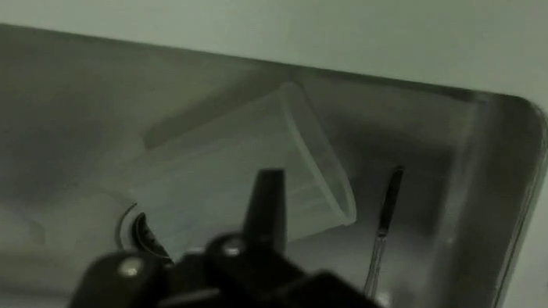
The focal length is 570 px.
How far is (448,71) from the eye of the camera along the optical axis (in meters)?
0.479

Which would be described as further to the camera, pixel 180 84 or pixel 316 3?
pixel 180 84

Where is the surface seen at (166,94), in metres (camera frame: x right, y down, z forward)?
(-0.120, -0.068, 0.658)

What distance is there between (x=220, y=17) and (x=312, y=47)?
0.078 m

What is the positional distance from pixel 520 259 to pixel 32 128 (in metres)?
0.559

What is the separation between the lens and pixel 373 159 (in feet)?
2.220

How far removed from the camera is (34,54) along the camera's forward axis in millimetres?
650

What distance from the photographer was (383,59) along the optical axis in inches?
18.69

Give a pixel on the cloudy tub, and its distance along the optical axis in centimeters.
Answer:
[223, 172], 60.6 centimeters

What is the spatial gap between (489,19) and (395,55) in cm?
8.3

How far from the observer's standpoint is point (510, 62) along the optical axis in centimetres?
47.4

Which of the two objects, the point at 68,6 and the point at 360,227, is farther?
the point at 360,227

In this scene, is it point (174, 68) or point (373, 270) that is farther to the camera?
point (373, 270)

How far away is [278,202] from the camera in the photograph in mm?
141

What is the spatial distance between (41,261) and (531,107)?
24.43 inches

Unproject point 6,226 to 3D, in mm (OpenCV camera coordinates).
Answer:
(-328, 88, 752)

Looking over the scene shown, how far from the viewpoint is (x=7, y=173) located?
28.30 inches

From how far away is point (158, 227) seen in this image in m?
0.667
